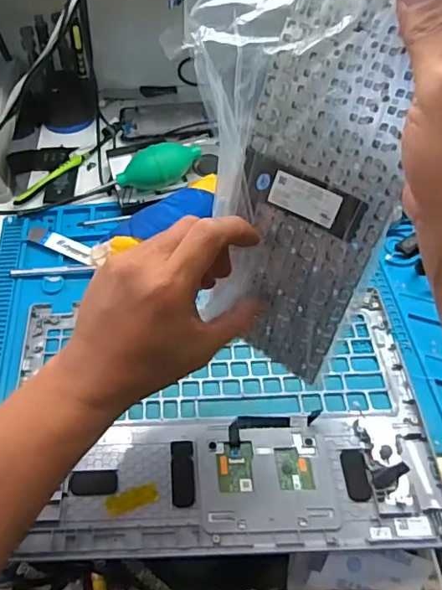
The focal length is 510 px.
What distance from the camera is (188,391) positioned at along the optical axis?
48.2 centimetres

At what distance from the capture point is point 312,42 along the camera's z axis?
296mm

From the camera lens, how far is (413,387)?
1.610ft

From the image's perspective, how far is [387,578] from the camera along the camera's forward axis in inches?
17.42

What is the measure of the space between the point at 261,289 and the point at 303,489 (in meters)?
0.175

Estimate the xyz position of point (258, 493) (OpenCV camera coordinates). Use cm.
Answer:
(2.8, 16.2, 43.6)

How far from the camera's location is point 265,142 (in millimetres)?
327

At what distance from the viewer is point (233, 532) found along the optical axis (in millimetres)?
417

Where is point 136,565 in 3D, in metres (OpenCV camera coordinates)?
(-0.076, 0.234, 0.452)

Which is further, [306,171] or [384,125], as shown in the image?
[306,171]

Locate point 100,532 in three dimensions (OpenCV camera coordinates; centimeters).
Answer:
(-9.7, 18.9, 41.0)

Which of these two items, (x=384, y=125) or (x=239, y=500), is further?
(x=239, y=500)

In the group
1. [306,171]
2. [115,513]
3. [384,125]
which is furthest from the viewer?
[115,513]

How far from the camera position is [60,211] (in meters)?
0.600

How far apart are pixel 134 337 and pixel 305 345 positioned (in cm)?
14.1

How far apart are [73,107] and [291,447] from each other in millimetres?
553

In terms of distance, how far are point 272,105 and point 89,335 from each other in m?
0.184

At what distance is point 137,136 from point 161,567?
51.6cm

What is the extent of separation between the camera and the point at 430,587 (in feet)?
1.452

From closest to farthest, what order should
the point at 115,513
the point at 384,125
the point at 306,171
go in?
the point at 384,125 → the point at 306,171 → the point at 115,513

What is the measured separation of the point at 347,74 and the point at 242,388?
293mm

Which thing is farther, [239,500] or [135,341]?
[239,500]

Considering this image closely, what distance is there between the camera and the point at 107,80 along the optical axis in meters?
0.731
